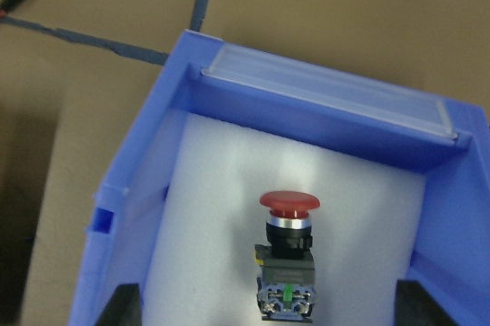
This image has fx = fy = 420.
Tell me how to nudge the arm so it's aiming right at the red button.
18 mm right, 11 mm up
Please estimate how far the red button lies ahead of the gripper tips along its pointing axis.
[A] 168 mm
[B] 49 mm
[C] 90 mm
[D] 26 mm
[C] 90 mm
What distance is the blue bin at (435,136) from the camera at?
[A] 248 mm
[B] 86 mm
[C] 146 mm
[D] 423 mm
[A] 248 mm
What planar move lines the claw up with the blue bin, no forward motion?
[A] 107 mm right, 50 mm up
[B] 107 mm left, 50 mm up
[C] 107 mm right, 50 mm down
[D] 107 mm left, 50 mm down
[A] 107 mm right, 50 mm up
